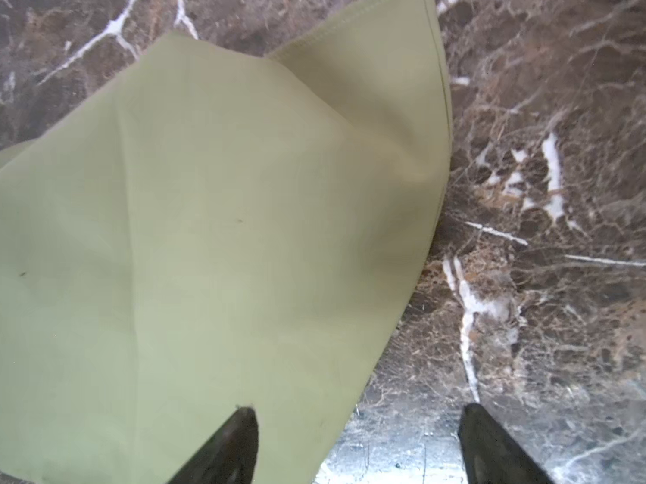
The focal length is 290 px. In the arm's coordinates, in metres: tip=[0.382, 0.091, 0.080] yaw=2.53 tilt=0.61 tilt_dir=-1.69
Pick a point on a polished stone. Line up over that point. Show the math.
Polished stone: at (611, 311)
Spot straight below the gripper: (396, 363)
Error right in the image ~ 0.099 m
Error up in the image ~ 0.029 m
Image right, in the arm's axes = (cos(yaw), sin(yaw)) = (cos(2.53), sin(2.53)) = (-0.819, 0.574)
Image up, in the arm's axes = (-sin(yaw), cos(yaw)) = (-0.574, -0.819)
Move = error right * image right + error up * image up = 0.099 * (-0.819, 0.574) + 0.029 * (-0.574, -0.819) = (-0.098, 0.033) m
Goal = tip + move = (0.382, 0.091) + (-0.098, 0.033) = (0.284, 0.124) m
Distance to move = sqrt((-0.098)**2 + 0.033**2) = 0.103 m
Lined up to begin with (within 0.02 m)? 0.103 >= 0.02, so no
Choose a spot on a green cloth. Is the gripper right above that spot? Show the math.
Green cloth: at (186, 252)
Spot straight below the gripper: (396, 363)
Error right in the image ~ -0.115 m
Error up in the image ~ 0.057 m
Image right, in the arm's axes = (cos(yaw), sin(yaw)) = (cos(2.53), sin(2.53)) = (-0.819, 0.574)
Image up, in the arm's axes = (-sin(yaw), cos(yaw)) = (-0.574, -0.819)
Move = error right * image right + error up * image up = -0.115 * (-0.819, 0.574) + 0.057 * (-0.574, -0.819) = (0.061, -0.113) m
Goal = tip + move = (0.382, 0.091) + (0.061, -0.113) = (0.443, -0.022) m
Distance to move = sqrt(0.061**2 + (-0.113)**2) = 0.128 m
Lined up (within 0.02 m)? 0.128 >= 0.02, so no
